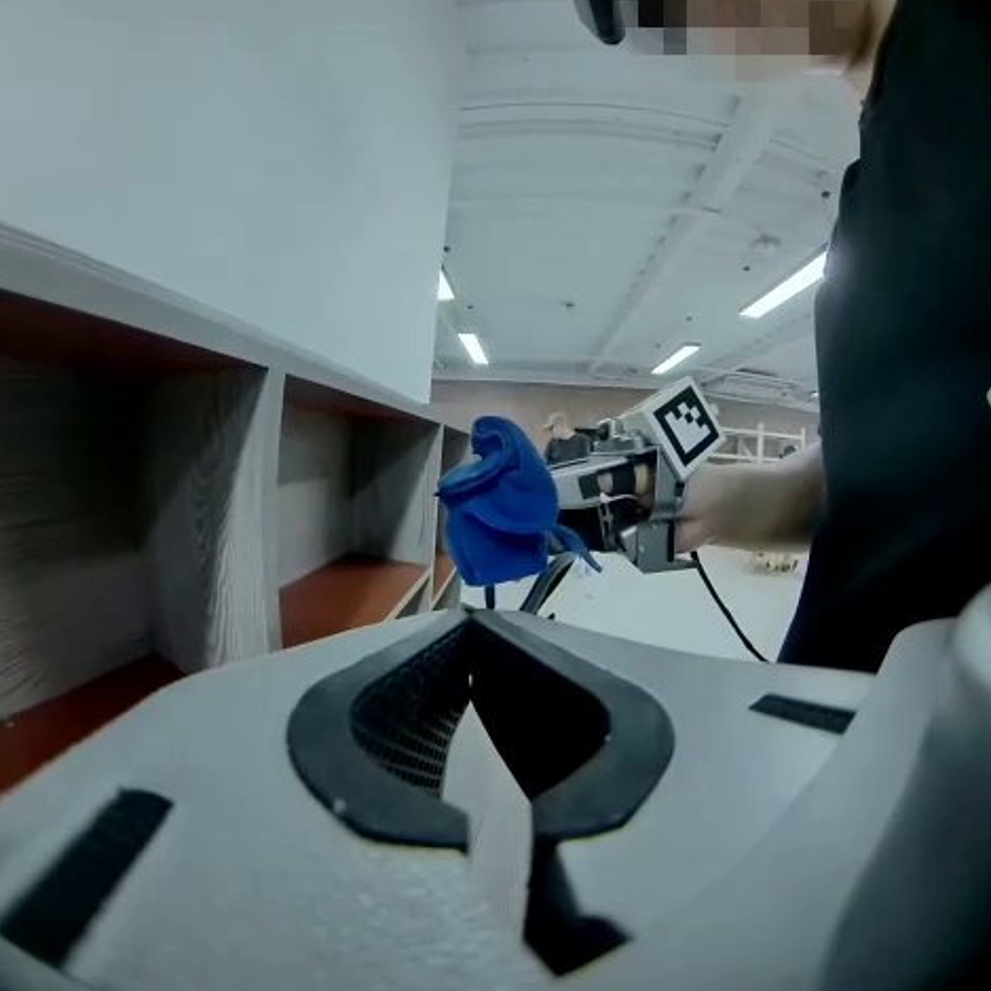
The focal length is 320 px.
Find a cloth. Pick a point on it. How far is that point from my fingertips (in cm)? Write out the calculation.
Where the fingertips would meet: at (487, 602), depth ~ 11.0 cm
Cloth: at (497, 508), depth ~ 23.8 cm
Forward = object depth - fingertip depth = 23.8 - 11.0 = 12.8 cm
Right of the fingertips ~ 1.6 cm
Down from the fingertips ~ -1.4 cm
Total distance = sqrt(forward**2 + right**2 + down**2) = sqrt(12.8**2 + 1.6**2 + (-1.4)**2) = 13.0 cm
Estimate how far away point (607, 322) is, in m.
3.373
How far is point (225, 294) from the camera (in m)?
0.216
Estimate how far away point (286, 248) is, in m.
0.275
